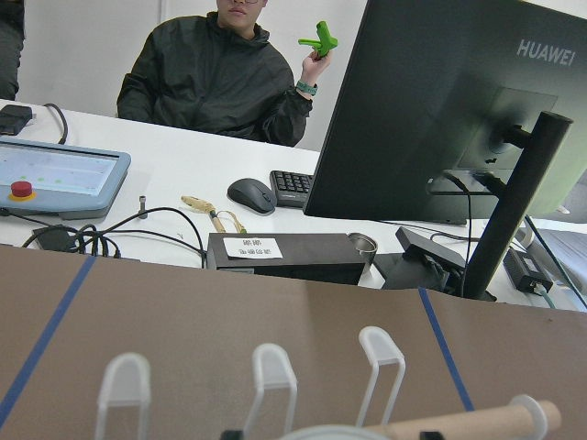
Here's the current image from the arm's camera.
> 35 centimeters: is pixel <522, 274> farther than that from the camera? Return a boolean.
True
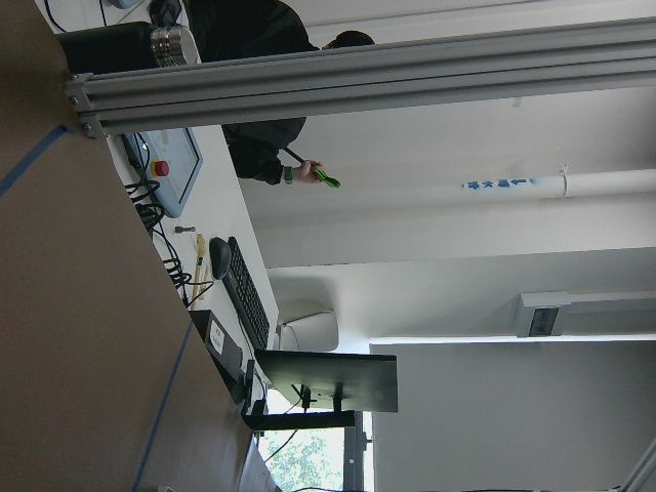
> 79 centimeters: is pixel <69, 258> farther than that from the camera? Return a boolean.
False
